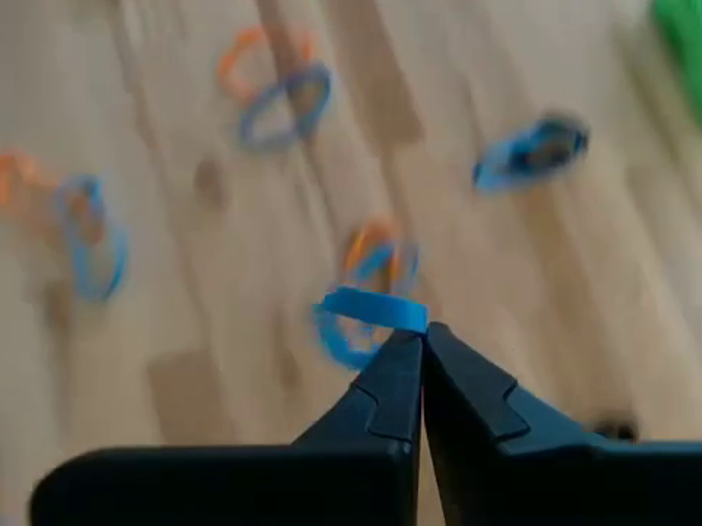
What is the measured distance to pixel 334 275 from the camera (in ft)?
1.01

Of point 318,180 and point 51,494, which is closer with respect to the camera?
point 51,494

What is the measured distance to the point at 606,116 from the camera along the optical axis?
350 millimetres

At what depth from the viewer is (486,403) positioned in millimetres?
66

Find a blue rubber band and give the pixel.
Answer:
(369, 310)

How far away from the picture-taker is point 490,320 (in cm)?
31.1

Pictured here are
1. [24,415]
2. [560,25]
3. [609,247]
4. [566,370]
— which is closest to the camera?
[24,415]

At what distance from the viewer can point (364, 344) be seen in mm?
300

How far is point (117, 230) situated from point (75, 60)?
12.0 cm

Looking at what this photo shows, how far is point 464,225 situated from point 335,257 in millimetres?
91

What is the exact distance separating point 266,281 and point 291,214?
0.05 meters

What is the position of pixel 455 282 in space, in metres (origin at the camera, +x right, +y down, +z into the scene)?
(0.070, 0.013, 0.314)

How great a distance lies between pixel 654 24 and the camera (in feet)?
1.22

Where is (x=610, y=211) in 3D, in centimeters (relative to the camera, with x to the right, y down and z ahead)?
(19.0, -3.8, 33.5)

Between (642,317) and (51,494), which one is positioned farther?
(642,317)

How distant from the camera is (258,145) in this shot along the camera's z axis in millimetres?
321

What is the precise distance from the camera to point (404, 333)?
9.6 centimetres

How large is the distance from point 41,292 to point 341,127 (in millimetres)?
212
